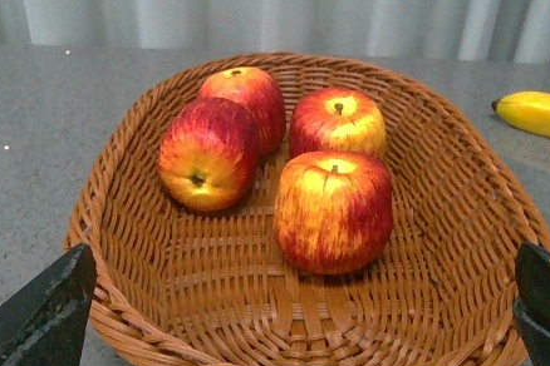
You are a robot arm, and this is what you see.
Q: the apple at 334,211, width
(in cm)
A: 6.4
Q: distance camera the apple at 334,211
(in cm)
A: 25.6
